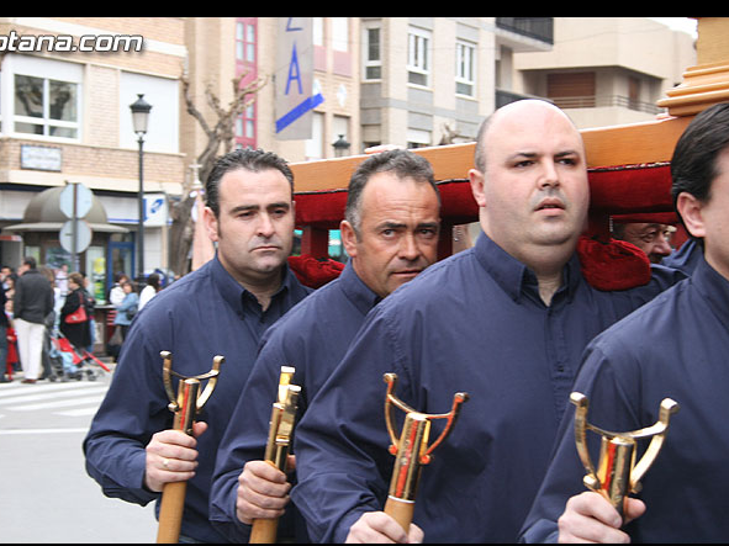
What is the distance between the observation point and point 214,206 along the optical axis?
322 centimetres

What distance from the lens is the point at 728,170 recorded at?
5.72 ft

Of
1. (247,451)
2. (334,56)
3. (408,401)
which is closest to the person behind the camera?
(408,401)

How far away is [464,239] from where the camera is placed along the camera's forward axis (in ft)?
10.8

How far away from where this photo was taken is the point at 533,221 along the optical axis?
2.11 m

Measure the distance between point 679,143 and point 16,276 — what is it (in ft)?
48.6

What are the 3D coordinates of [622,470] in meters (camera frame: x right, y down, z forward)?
(0.36, 0.27, 1.45)

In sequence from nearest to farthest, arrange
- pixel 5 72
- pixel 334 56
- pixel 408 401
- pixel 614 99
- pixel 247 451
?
pixel 408 401
pixel 247 451
pixel 5 72
pixel 334 56
pixel 614 99

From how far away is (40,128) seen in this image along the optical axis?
68.2 feet

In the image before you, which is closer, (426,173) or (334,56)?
(426,173)

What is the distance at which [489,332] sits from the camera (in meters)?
2.11

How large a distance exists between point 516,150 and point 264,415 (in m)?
0.92

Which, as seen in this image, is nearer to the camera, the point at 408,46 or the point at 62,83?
the point at 62,83

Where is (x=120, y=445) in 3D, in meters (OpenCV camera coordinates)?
(-0.69, 0.49, 2.95)

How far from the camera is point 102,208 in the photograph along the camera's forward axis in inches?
810

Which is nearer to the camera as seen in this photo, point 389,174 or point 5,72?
point 389,174

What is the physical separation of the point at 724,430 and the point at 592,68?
34.6 meters

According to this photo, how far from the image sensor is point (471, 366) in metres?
2.07

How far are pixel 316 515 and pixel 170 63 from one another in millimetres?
22117

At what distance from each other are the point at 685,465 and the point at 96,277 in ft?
67.6

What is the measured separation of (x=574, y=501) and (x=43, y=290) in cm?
1250

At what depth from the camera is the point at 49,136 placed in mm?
20990

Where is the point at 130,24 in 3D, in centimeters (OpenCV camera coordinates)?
(-502, -534, 2244)
